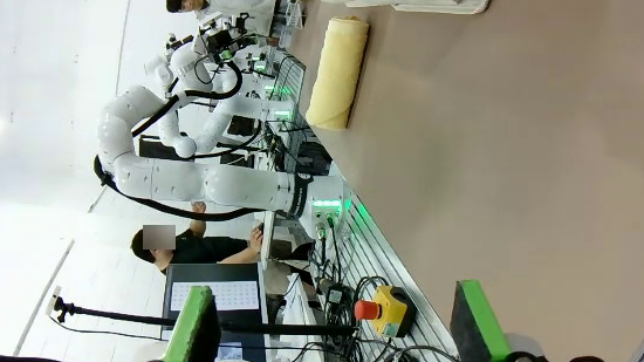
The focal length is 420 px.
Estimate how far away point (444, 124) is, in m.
0.483
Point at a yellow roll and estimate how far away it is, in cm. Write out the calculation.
Location: (337, 73)
Endpoints: (325, 128), (352, 16)
Size in the image = sqrt((352 - 325)^2 + (128 - 16)^2) = 115 px
True size: about 21.6 cm
Distance from the camera = focal length * true size / size in the image = 420 * 21.6 / 115 = 78.9 cm
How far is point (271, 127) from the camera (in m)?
2.351
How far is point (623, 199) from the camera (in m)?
0.245
